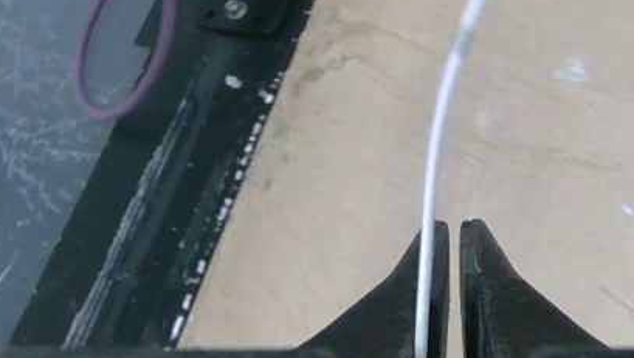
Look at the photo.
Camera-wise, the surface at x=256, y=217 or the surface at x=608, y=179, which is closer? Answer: the surface at x=608, y=179
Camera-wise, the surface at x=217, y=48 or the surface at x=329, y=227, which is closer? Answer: the surface at x=329, y=227
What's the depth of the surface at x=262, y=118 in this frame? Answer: 433 millimetres
